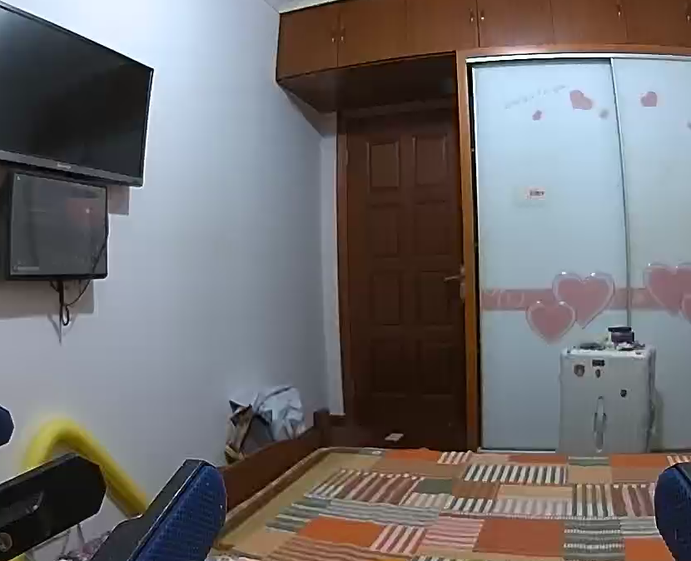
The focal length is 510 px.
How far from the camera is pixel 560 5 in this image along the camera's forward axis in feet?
7.027

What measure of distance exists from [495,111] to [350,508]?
6.300 ft

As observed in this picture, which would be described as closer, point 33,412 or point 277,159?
point 33,412

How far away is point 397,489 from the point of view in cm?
127.1

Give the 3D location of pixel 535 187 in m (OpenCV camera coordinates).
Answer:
(0.859, -0.440, 2.231)

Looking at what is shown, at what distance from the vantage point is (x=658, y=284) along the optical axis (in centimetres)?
198.6

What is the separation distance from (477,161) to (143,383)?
1742 millimetres

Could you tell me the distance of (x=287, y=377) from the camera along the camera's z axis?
2760mm

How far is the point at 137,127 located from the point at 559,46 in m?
1.889

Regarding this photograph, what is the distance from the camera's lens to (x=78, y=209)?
141.4cm

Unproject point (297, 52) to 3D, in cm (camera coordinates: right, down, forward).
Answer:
(-30.4, -126.4, 267.8)

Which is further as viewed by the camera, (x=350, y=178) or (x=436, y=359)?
(x=350, y=178)

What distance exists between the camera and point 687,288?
192.6cm

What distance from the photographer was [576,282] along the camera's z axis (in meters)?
2.145

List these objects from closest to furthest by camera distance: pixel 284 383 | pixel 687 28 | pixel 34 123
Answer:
pixel 34 123
pixel 687 28
pixel 284 383

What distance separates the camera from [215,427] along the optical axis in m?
2.119

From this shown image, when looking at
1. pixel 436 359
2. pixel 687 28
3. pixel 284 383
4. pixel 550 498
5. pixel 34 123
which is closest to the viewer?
pixel 550 498

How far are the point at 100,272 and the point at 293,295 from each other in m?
1.492

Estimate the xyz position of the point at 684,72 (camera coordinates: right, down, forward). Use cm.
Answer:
(155.4, -105.0, 192.7)

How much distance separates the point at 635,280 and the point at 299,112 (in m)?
2.099

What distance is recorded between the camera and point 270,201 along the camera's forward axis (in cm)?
270.2

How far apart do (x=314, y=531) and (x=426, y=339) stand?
2.050 meters
